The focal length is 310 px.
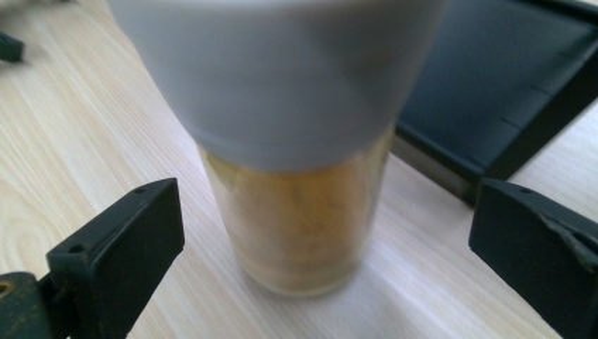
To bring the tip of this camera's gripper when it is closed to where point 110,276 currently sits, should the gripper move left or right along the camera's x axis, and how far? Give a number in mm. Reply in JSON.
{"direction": "left", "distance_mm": 49}

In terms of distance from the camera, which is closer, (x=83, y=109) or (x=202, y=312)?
(x=202, y=312)

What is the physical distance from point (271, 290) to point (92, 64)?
10.21 inches

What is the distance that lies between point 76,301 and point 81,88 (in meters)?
0.261

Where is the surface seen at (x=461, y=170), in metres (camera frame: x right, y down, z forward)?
(0.097, 0.001, 0.182)

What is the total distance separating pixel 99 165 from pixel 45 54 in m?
0.158

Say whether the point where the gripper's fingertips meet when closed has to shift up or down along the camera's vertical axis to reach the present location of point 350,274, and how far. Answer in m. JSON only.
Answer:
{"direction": "down", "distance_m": 0.052}

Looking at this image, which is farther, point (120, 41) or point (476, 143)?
point (120, 41)

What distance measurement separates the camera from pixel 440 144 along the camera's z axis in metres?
0.187

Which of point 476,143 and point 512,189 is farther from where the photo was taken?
point 476,143

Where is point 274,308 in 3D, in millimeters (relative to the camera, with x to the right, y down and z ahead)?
(-13, 74, 163)

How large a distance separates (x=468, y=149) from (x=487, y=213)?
4.27 inches

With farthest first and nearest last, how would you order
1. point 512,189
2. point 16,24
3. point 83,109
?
point 16,24 > point 83,109 > point 512,189

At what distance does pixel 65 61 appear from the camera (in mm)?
279

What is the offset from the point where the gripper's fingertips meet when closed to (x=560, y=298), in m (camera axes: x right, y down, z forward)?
(0.051, 0.023, -0.043)

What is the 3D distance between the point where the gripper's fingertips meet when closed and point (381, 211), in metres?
0.093

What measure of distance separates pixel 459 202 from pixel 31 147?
304 millimetres

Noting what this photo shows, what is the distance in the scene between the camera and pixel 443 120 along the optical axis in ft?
0.649

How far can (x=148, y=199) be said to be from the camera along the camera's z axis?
0.081 metres

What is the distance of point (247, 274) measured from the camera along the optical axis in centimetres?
17.3

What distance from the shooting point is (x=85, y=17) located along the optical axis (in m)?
0.320

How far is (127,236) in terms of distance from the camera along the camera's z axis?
0.230 feet

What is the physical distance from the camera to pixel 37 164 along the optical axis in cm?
21.7

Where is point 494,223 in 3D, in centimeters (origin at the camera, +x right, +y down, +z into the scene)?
(5.6, 1.6, 8.8)

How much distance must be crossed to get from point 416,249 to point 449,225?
0.089 feet

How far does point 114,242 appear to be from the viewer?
66 mm

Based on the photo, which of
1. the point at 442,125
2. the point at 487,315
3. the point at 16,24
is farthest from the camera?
the point at 16,24
